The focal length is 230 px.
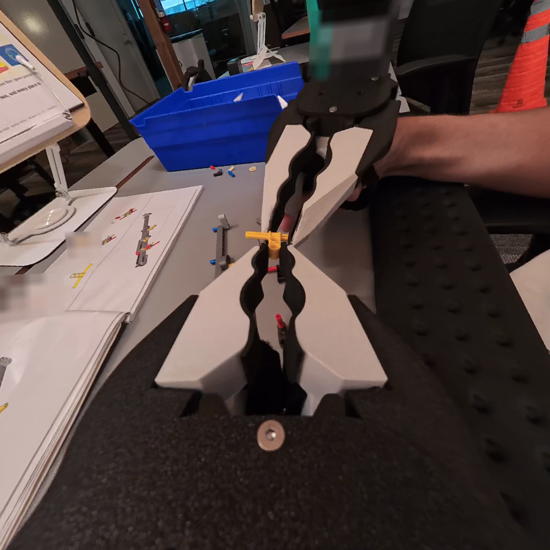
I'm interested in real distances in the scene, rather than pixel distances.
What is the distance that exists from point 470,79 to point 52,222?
1.238m

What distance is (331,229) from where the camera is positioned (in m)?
0.282

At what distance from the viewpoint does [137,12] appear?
4239 millimetres

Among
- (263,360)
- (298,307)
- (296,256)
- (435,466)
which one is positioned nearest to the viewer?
(435,466)

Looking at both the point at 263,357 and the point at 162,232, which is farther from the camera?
the point at 162,232

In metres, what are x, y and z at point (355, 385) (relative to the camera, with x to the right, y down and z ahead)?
(0.022, 0.030, 0.064)

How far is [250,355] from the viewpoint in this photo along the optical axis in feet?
0.239

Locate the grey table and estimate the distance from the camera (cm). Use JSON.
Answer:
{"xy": [190, 238], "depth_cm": 32.8}

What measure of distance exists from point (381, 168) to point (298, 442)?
285 millimetres

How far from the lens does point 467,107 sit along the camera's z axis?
84.2cm

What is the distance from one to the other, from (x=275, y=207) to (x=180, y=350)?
114mm

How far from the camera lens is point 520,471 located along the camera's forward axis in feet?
0.370

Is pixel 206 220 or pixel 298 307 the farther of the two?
pixel 206 220

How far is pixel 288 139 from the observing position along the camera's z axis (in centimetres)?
17.8

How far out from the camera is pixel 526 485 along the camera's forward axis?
0.360 ft

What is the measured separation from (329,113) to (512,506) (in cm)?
24.8

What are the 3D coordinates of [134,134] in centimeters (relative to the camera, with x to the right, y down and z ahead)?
(-43.7, -43.6, 71.6)

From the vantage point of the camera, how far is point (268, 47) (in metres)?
3.115
